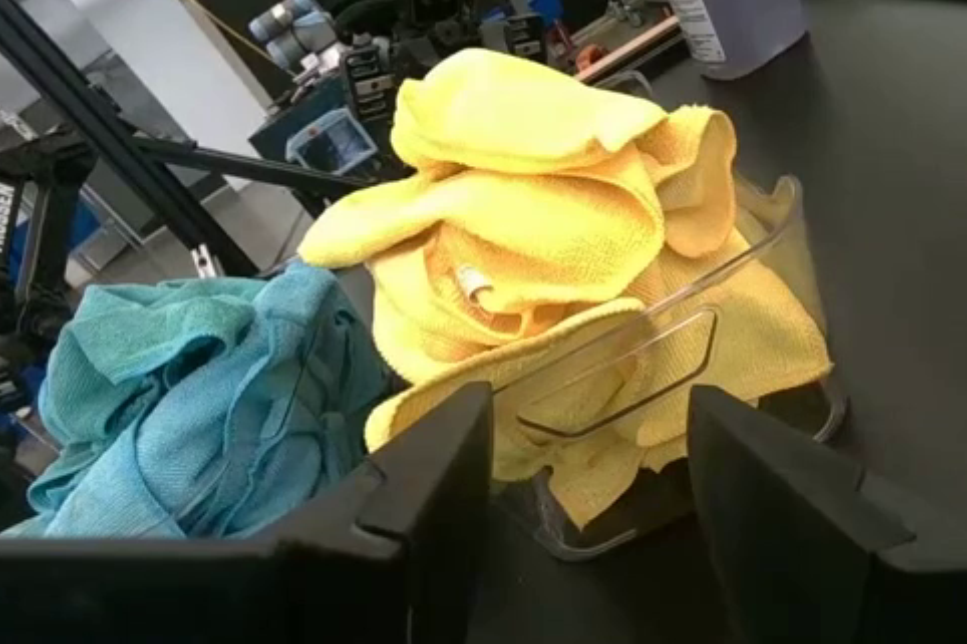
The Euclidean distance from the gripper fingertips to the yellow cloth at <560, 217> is 14.3 centimeters.
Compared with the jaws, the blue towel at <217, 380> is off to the left.
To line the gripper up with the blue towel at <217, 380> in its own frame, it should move 16.7 centimeters left and 9.6 centimeters down.
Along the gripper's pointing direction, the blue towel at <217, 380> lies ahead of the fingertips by 18.7 centimeters.
